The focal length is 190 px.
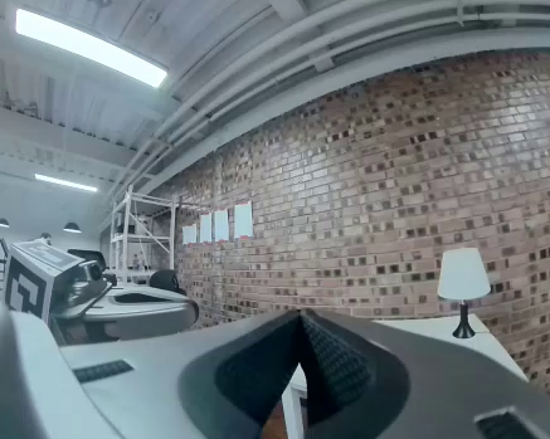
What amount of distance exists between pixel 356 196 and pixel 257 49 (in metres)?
1.177

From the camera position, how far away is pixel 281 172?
1389 millimetres

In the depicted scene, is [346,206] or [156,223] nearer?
[346,206]

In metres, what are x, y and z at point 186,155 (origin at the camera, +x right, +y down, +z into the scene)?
(-1.188, -0.839, 2.390)

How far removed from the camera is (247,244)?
4.975 ft

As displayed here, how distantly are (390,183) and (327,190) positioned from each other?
1.260ft

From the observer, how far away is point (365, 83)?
104.1 cm

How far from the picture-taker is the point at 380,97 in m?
0.976

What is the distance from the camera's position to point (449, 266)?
51.6 cm

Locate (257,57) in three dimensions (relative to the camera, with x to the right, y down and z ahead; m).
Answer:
(-0.155, -1.113, 1.071)

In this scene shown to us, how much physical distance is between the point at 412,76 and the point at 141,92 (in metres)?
2.438

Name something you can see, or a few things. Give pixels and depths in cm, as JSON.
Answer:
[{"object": "white lamp", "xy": [462, 274], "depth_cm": 45.7}]

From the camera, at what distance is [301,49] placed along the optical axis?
3.206ft

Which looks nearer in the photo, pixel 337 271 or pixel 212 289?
pixel 337 271

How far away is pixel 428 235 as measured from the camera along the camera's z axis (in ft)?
2.554

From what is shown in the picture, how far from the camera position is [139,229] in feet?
7.355

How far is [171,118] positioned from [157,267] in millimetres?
2050
